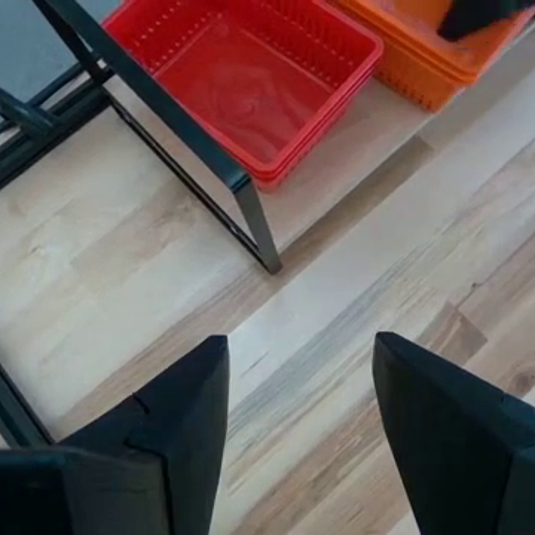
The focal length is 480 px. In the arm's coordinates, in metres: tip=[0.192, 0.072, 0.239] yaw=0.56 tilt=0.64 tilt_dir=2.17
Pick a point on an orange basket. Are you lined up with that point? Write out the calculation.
Orange basket: at (431, 67)
Going straight down, the gripper lands at: (280, 398)
Gap right in the image ≈ 0.096 m
Gap up in the image ≈ 0.197 m
Image right, in the arm's axes = (cos(yaw), sin(yaw)) = (cos(0.56), sin(0.56)) = (0.847, 0.531)
Image up, in the arm's axes = (-sin(yaw), cos(yaw)) = (-0.531, 0.847)
Move = gap right × image right + gap up × image up = 0.096 × (0.847, 0.531) + 0.197 × (-0.531, 0.847) = (-0.023, 0.218) m
Goal = tip + move = (0.192, 0.072) + (-0.023, 0.218) = (0.169, 0.290) m
Length of the move = √((-0.023)² + 0.218²) = 0.219 m
Lined up (within 0.02 m)? 0.219 ≥ 0.02, so no
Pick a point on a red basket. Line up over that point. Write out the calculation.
Red basket: at (262, 64)
Going straight down, the gripper lands at: (280, 398)
Gap right in the image ≈ -0.011 m
Gap up in the image ≈ 0.249 m
Image right, in the arm's axes = (cos(yaw), sin(yaw)) = (cos(0.56), sin(0.56)) = (0.847, 0.531)
Image up, in the arm's axes = (-sin(yaw), cos(yaw)) = (-0.531, 0.847)
Move = gap right × image right + gap up × image up = -0.011 × (0.847, 0.531) + 0.249 × (-0.531, 0.847) = (-0.142, 0.205) m
Goal = tip + move = (0.192, 0.072) + (-0.142, 0.205) = (0.050, 0.277) m
Length of the move = √((-0.142)² + 0.205²) = 0.249 m
Lined up before the move (within 0.02 m)? 0.249 ≥ 0.02, so no
